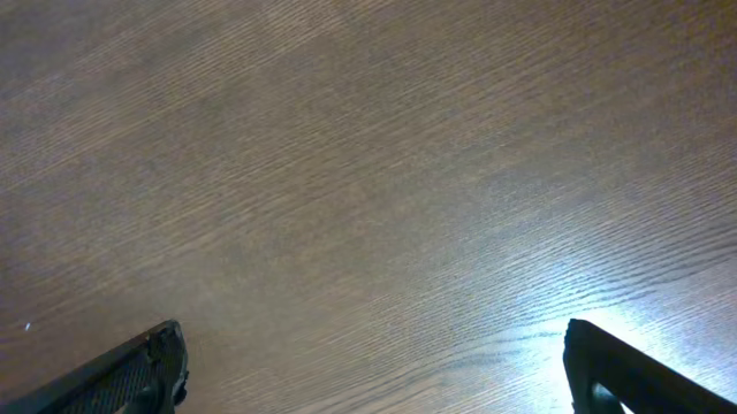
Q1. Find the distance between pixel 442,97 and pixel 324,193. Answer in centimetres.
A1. about 11.0 cm

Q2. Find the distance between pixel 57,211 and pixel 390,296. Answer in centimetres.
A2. about 25.9 cm

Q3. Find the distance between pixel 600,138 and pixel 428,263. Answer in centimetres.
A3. about 15.3 cm

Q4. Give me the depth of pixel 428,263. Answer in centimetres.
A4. about 27.6 cm

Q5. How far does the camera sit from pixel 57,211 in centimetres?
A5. about 27.8 cm

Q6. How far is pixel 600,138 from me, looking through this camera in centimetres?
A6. about 26.8 cm

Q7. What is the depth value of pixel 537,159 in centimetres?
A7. about 26.9 cm

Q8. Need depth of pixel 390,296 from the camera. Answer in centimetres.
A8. about 27.9 cm

